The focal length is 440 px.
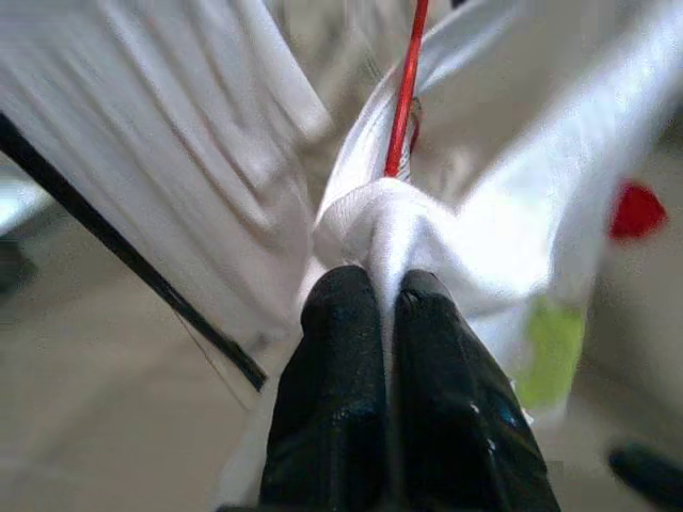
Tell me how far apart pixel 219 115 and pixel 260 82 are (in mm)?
67

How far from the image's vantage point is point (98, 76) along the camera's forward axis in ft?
1.354

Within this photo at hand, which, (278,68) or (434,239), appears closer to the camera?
(434,239)

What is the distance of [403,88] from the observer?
11.5 cm

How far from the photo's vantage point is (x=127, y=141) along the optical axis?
1.531ft

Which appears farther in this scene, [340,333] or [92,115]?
[92,115]

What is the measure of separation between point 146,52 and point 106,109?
0.085 meters

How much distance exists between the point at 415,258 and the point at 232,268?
0.564 meters

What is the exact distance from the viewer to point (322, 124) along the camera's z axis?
427 mm

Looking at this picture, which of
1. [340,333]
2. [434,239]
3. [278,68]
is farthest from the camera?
[278,68]

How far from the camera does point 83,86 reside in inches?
16.61

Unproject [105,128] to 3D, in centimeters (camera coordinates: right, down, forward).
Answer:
(-25.8, -14.1, 45.7)

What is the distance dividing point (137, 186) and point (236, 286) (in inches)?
8.24

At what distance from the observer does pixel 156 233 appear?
1.857 feet

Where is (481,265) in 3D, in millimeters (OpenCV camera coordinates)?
(32, 1, 102)

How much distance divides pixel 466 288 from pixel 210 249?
0.535 meters

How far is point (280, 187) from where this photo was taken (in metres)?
0.508

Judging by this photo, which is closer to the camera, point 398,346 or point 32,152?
point 398,346

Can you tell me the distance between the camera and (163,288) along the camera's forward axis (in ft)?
1.982

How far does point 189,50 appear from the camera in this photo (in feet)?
1.287

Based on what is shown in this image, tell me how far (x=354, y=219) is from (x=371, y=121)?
0.234 ft

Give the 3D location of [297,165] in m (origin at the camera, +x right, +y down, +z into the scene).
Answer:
(-0.054, -0.106, 0.485)

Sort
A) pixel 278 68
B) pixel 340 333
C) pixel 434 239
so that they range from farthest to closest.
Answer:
pixel 278 68, pixel 434 239, pixel 340 333
